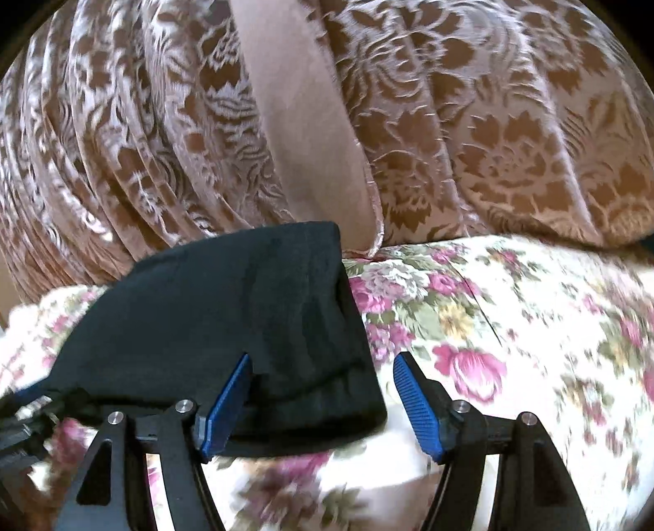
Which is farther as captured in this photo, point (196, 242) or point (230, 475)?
point (196, 242)

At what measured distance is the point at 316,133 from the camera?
244 mm

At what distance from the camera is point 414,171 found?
31.4cm

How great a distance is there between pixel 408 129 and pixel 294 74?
0.513 feet

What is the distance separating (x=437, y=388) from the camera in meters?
0.08

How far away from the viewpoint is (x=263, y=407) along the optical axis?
4.47 inches

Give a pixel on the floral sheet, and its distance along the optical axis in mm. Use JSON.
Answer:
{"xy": [515, 320], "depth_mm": 200}

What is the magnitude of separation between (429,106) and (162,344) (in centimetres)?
38.0

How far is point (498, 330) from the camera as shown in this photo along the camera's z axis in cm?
19.4

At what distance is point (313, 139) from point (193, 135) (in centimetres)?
15.1

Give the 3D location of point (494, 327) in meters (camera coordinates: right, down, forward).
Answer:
(0.160, 0.056, 0.198)

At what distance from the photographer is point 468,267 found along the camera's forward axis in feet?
0.94

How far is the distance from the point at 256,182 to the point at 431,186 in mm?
259

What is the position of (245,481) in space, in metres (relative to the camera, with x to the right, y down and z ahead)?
(-0.051, 0.132, 0.108)

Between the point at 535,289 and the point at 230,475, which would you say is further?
the point at 535,289

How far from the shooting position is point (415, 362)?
0.10 meters

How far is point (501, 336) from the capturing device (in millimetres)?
188

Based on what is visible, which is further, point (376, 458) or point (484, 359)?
point (484, 359)
